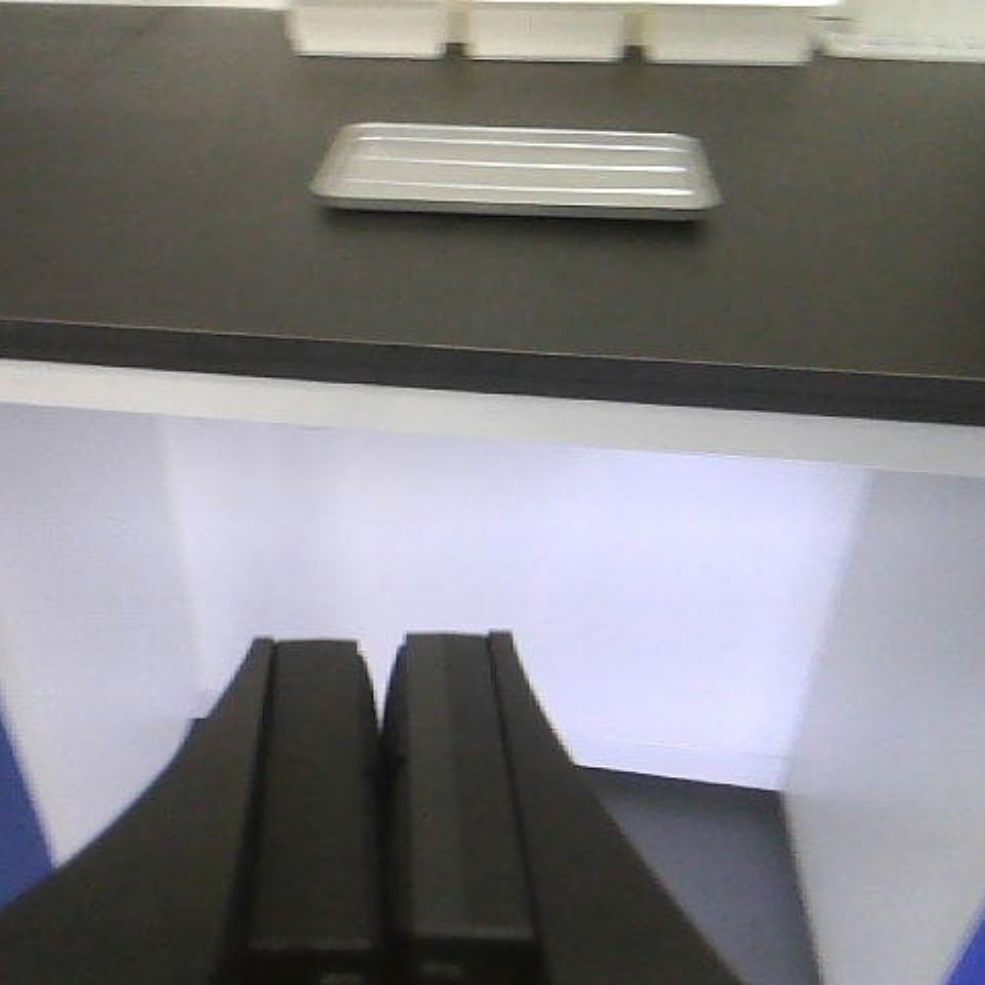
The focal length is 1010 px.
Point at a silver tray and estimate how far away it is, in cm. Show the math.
Position in the image: (382, 165)
Endpoints: (323, 165), (711, 177)
Size in the image = sqrt((711 - 323)^2 + (177 - 165)^2) = 388 px
Actual size ≈ 25.2 cm
Distance from the camera = focal length * actual size / size in the image = 1010 * 25.2 / 388 = 65.6 cm
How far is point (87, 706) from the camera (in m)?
0.827
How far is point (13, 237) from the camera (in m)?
0.595
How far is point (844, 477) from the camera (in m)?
0.897
